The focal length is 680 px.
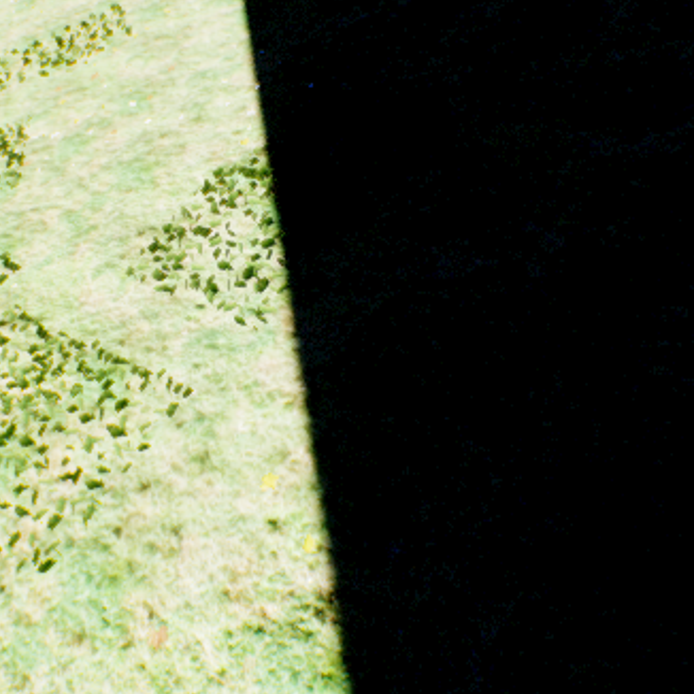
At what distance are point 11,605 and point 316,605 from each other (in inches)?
70.9

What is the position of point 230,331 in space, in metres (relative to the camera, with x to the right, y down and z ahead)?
(-0.86, -0.13, 4.78)

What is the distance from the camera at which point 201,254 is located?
5.34 m

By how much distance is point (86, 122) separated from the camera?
7.32 meters

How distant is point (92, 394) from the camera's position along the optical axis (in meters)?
4.71

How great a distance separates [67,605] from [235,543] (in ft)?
3.32

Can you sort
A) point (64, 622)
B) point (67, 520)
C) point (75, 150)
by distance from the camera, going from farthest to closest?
point (75, 150) → point (67, 520) → point (64, 622)

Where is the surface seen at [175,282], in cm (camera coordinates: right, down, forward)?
(-139, -52, 523)

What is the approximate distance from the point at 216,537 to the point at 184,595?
330mm

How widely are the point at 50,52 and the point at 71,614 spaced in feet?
26.8

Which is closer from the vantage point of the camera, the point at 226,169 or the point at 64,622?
the point at 64,622

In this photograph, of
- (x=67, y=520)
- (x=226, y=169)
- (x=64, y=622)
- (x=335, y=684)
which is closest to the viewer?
(x=335, y=684)

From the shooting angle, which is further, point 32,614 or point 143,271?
point 143,271

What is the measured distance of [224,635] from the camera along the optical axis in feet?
11.6

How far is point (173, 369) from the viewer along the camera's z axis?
468 cm

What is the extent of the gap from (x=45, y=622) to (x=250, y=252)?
9.32 ft

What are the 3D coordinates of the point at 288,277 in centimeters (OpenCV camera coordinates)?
(-47, -52, 497)

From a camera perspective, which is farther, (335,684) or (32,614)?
(32,614)

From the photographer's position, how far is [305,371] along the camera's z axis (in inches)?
174

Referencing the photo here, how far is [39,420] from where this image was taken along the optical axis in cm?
466

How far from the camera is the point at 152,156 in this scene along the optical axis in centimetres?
648

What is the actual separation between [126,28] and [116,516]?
7.21 m

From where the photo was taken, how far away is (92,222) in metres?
6.03
